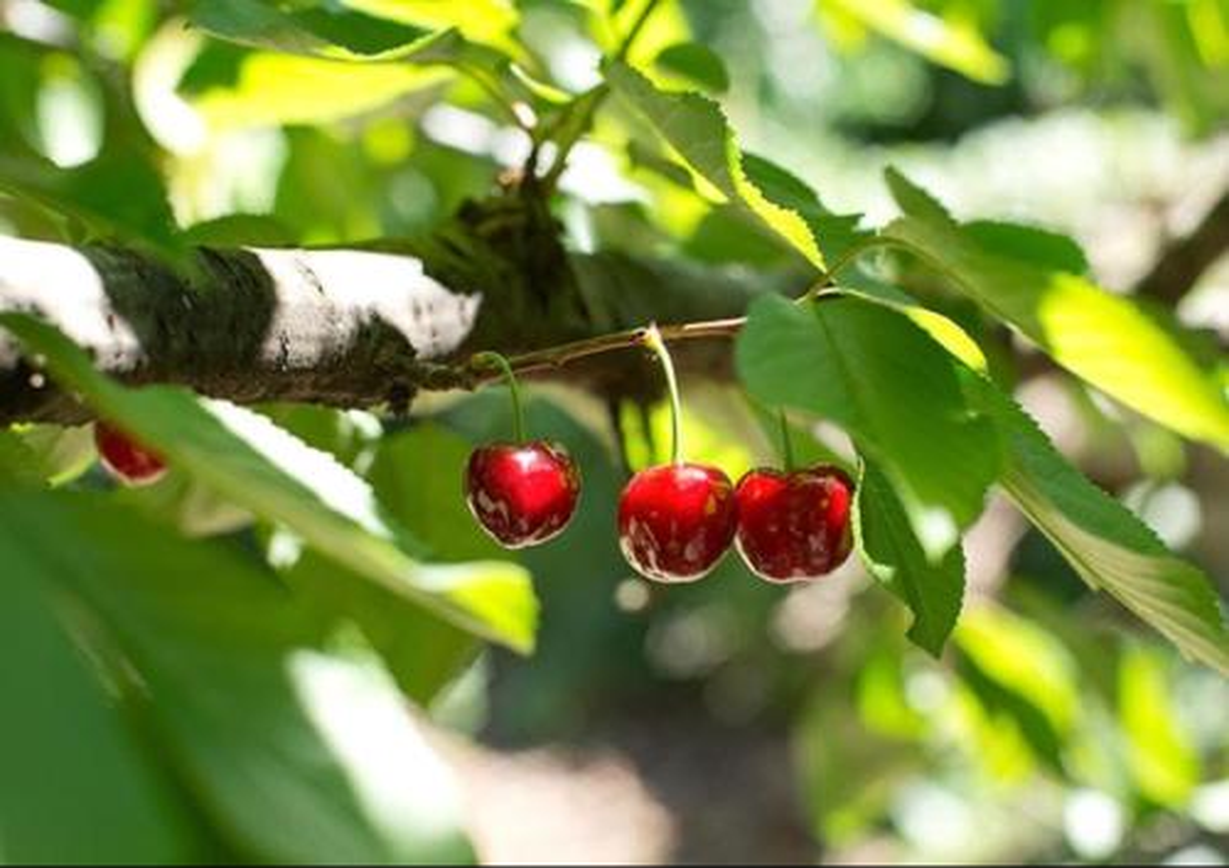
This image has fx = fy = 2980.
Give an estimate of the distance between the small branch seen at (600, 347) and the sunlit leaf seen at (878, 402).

Around 8.9 centimeters.

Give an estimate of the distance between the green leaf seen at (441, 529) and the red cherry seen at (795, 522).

Around 13.8 centimeters.

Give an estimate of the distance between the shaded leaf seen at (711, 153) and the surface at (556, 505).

Around 8.1 centimeters.

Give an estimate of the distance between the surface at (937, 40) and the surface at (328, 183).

Around 19.8 centimeters.

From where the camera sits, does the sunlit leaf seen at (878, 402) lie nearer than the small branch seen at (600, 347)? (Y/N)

Y.

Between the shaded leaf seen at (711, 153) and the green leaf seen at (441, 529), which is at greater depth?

The green leaf.

